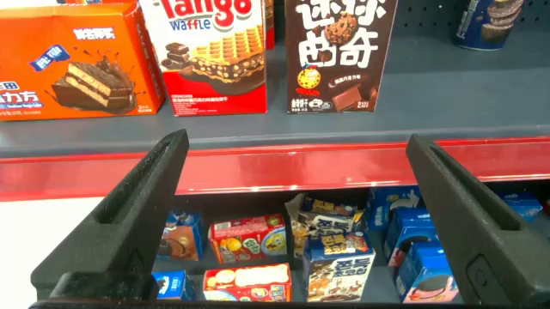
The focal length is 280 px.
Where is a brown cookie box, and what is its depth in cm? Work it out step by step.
Pixel: (339, 51)
Edges: (286, 57), (386, 57)
Span in the image = 386 - 286 = 100 px
Real span: about 8.9 cm
Depth = focal length * real span / span in the image = 280 * 8.9 / 100 = 24.9 cm
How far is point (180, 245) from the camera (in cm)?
55.7
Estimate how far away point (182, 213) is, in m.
0.560
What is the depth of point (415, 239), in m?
0.522
